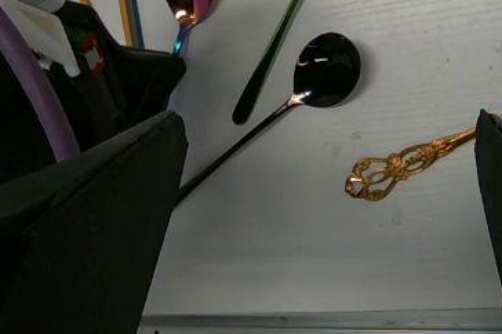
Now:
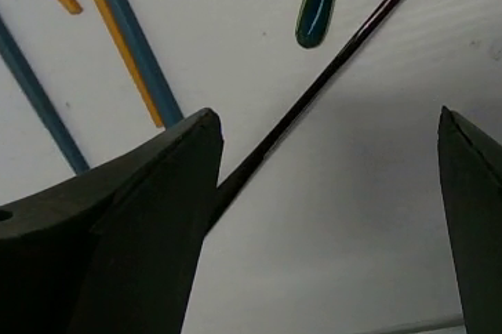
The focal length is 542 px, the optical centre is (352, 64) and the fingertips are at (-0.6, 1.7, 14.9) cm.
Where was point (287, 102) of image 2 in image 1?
[219, 153]
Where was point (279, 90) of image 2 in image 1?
[216, 145]
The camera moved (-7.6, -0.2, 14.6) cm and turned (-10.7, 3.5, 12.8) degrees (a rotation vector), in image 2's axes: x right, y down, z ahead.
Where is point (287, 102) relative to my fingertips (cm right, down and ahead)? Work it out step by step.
Same point in image 1: (219, 153)
Lens distortion: small
Corrected for the turn = (219, 153) rotated by (10.7, -3.5, -12.8) degrees = (198, 83)
Shift in x = 198 - 287 = -89 px
Pixels from centre = 198 - 352 = -154 px
Depth = (focal length * move right - pixels from centre * move ahead) / shift = (542 * (-7.6) - (-154) * 14.6) / (-89) = (-4119.2 - (-2248.4)) / (-89) = -1870.8 / (-89) = 21.0 cm
Right of the camera = (x - centre x) * depth / focal length = (287 - 352) * 21.0 / 542 = -2.5 cm
Down from the camera = (y - centre y) * depth / focal length = (102 - 64) * 21.0 / 542 = 1.5 cm
From the fingertips = (right, down, depth) - fingertips = (-2.5, 1.5, 21.0) - (-0.6, 1.7, 14.9) = (-1.9, -0.2, 6.1) cm
Between the fingers? no
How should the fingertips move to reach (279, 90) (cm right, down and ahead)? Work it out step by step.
Same point in image 1: (216, 145)
Lens distortion: small
Corrected for the turn = (216, 145) rotated by (10.7, -3.5, -12.8) degrees = (193, 76)
Shift in x = 193 - 279 = -86 px
Pixels from centre = 193 - 352 = -159 px
Depth = (focal length * move right - pixels from centre * move ahead) / shift = (542 * (-7.6) - (-159) * 14.6) / (-86) = (-4119.2 - (-2321.4)) / (-86) = -1797.8 / (-86) = 20.9 cm
Right of the camera = (x - centre x) * depth / focal length = (279 - 352) * 20.9 / 542 = -2.8 cm
Down from the camera = (y - centre y) * depth / focal length = (90 - 64) * 20.9 / 542 = 1.0 cm
From the fingertips = (right, down, depth) - fingertips = (-2.8, 1.0, 20.9) - (-0.6, 1.7, 14.9) = (-2.2, -0.7, 6.0) cm
Between the fingers? no
